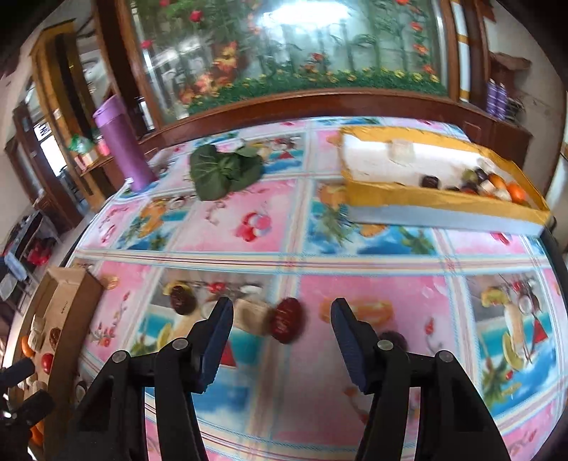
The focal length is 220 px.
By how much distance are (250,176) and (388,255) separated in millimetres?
213

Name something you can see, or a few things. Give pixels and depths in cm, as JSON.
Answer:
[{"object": "yellow box", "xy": [443, 199], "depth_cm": 14.8}, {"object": "red date", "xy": [287, 319], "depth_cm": 13.5}, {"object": "beige block", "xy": [253, 316], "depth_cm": 13.6}, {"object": "dark date", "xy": [182, 300], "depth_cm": 16.4}]

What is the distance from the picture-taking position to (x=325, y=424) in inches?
3.88

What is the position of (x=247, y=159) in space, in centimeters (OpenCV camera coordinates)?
(-5.1, -13.4, 31.9)

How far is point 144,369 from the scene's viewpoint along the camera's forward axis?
6.1 centimetres

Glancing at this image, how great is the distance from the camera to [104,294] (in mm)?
208

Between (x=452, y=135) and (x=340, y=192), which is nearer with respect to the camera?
(x=340, y=192)

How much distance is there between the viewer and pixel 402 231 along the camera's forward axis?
0.19 meters

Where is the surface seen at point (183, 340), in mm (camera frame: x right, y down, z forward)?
(-40, 39, 77)

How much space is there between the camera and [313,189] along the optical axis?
0.26 metres

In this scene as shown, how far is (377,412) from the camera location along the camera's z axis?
1.72 inches

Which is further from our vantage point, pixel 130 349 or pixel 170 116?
pixel 170 116

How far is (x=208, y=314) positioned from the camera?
168 mm

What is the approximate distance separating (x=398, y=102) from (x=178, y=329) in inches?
49.11

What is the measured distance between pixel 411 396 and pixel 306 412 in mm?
70

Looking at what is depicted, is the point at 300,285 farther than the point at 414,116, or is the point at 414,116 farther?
the point at 414,116

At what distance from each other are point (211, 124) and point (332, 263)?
1246mm

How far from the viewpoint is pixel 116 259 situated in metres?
0.25
